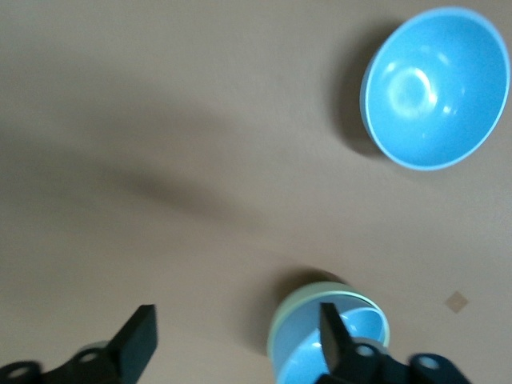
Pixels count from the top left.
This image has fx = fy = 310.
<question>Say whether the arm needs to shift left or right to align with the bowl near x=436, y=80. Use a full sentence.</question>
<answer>To grasp the bowl near x=436, y=80, the jaws have to slide right.</answer>
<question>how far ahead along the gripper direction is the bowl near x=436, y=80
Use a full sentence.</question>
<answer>Along the tool axis, the bowl near x=436, y=80 sits beyond the tool tip by 0.16m.</answer>
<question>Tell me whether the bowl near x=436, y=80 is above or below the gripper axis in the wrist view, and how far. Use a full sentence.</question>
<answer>According to the wrist camera, the bowl near x=436, y=80 sits relative to the claw's center line at 0.16m up.</answer>
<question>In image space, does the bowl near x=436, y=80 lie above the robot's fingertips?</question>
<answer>Yes.</answer>
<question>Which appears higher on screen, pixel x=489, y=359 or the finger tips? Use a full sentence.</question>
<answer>In the camera image, the finger tips appear higher than pixel x=489, y=359.</answer>
